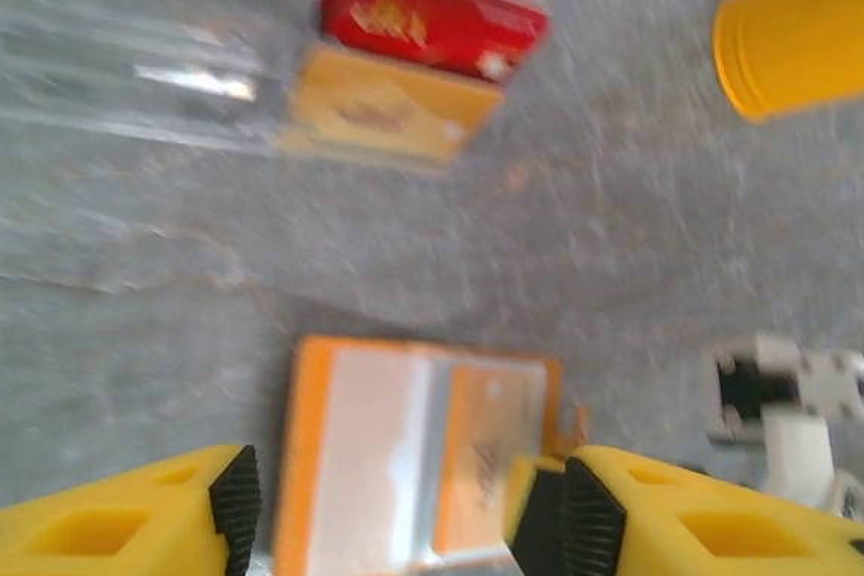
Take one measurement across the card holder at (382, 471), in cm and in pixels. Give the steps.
Actual size ≈ 10.1 cm
Edges: (423, 571), (435, 345)
Size in the image = √((435 - 423)² + (571 - 345)²) = 226 px
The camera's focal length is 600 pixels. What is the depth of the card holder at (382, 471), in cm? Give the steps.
Depth = focal length · actual size / size in the image = 600 · 10.1 / 226 = 26.8 cm
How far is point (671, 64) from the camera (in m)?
0.386
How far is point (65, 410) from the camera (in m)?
0.209
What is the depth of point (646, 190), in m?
0.369
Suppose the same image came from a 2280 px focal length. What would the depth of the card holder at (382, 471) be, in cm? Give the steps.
Depth = focal length · actual size / size in the image = 2280 · 10.1 / 226 = 101.9 cm
